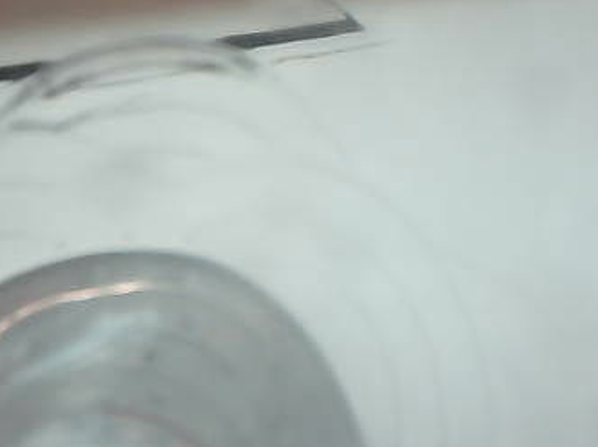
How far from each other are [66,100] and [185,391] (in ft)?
0.511

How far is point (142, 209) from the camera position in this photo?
307 mm

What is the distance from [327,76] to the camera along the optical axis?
1.372 ft

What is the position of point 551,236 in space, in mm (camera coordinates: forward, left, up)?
(358, -104, -5)

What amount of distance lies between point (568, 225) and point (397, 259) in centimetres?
9.0

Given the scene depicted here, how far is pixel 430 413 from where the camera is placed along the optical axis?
0.268m

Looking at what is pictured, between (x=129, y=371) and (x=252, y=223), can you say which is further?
(x=252, y=223)

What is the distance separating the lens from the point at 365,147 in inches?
14.83

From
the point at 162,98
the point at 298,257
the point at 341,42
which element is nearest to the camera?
the point at 298,257

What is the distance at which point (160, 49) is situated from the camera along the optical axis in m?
0.399

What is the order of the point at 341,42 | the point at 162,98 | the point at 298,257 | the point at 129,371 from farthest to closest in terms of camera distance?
the point at 341,42 → the point at 162,98 → the point at 298,257 → the point at 129,371

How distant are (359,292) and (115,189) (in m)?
0.100

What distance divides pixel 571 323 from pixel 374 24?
0.746 feet

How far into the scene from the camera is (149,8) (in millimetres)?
431

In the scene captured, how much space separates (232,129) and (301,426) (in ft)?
0.495

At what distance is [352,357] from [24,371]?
105 millimetres

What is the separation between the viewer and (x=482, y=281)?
0.324m

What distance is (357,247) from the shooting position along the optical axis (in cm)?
32.1

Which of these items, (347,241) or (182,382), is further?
(347,241)

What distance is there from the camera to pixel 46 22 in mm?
394

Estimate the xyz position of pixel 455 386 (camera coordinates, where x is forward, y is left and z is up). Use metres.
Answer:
(0.280, -0.050, -0.052)

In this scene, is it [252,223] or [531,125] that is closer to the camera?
[252,223]

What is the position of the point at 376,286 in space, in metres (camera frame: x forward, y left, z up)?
(0.307, -0.027, -0.023)
